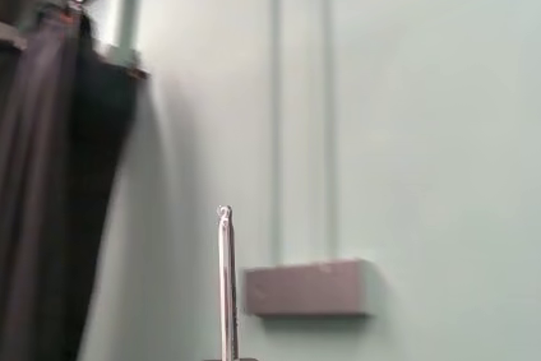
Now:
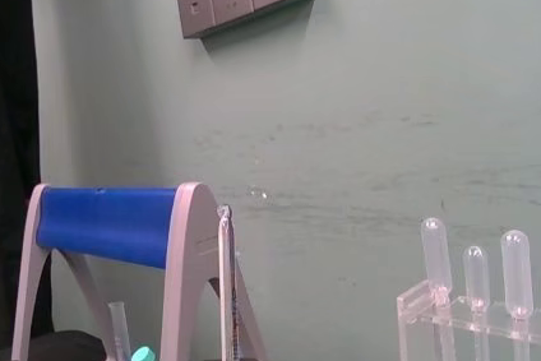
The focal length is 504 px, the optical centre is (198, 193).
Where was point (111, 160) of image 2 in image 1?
out of view
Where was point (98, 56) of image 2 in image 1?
[155, 298]
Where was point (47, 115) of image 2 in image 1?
[91, 334]
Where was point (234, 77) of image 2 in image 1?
out of view
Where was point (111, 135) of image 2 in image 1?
out of view
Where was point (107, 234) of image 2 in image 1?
out of view
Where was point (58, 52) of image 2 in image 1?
[116, 281]
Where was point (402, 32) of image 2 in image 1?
out of view
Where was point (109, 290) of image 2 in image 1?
out of view
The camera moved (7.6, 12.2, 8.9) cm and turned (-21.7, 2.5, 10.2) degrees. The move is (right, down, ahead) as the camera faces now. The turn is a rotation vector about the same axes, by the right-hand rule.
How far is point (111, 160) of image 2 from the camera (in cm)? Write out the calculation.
Match in image 1: out of view, so can't triangulate
Depth by eye ~ 121.7 cm
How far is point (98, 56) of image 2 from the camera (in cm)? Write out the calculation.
Match in image 1: (155, 298)
Lens distortion: small
Corrected for the turn = (155, 298) rotated by (21.7, -2.5, -10.2) degrees = (135, 114)
Parallax in y = 114 - 56 = 58 px
Pixels from centre = 114 - 193 = -79 px
Depth = (focal length * move down - pixels from centre * move ahead) / parallax = (504 * 12.2 - (-79) * 8.9) / 58 = (6148.8 - (-703.1)) / 58 = 6851.9 / 58 = 118.1 cm
